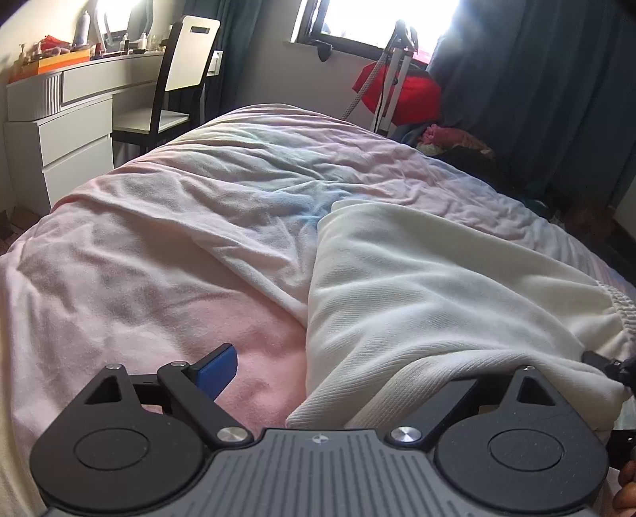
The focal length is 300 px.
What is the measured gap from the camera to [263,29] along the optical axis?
53.96 inches

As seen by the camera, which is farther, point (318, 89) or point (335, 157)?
point (318, 89)

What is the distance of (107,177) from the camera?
27.7 cm

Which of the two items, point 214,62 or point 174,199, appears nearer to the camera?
point 174,199

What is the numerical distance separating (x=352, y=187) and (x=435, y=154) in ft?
3.585

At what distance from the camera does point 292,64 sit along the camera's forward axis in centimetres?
147.6

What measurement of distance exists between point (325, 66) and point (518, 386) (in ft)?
6.226

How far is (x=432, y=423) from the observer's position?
0.213ft

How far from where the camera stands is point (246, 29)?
51.81 inches

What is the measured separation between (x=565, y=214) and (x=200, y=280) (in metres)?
2.006

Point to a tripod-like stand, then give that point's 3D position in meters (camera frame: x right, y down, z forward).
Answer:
[393, 71], at (0.293, -0.831, 0.948)

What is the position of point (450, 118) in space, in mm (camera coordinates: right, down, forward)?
(716, -877, 1331)

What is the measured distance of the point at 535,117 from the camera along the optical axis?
118.9cm

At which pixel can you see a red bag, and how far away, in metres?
(419, 97), 1.113 metres

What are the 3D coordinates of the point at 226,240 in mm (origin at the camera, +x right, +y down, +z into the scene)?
(-75, -30, 226)

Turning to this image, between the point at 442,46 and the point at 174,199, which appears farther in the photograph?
the point at 442,46

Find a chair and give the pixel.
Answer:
[179, 80]

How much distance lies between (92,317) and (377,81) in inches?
54.45

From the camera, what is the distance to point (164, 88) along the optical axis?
933 mm

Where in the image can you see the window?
[378, 20]

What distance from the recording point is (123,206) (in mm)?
232

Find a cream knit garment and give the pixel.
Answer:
[437, 286]
